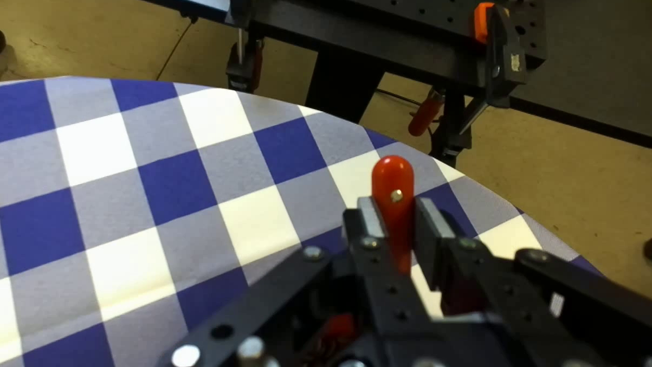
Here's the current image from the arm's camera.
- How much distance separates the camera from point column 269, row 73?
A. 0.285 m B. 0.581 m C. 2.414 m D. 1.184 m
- D
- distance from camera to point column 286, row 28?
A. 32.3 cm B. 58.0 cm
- A
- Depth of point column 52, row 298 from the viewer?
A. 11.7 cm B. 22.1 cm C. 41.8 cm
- B
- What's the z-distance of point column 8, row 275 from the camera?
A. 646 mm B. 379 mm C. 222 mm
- C
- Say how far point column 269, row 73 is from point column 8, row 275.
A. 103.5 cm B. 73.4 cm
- A
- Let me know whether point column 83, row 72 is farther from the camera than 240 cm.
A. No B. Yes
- A
